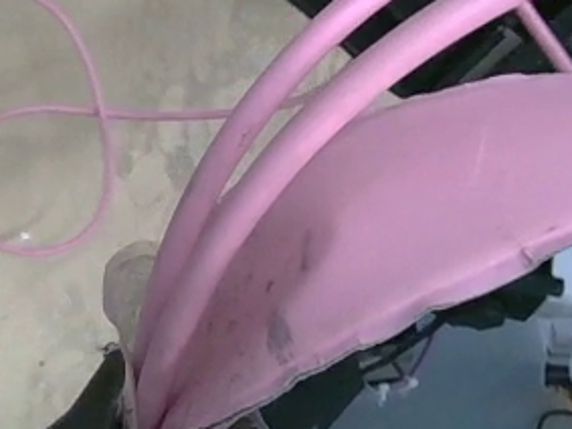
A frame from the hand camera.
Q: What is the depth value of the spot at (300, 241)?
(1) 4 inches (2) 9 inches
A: (1)
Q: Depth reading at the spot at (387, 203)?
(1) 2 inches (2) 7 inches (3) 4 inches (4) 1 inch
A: (3)
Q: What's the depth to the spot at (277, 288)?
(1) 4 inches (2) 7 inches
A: (1)
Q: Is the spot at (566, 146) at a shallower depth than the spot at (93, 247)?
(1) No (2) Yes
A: (2)
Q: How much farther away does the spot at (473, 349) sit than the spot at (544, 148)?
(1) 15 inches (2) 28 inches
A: (2)
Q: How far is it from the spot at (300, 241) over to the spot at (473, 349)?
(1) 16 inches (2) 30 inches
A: (2)
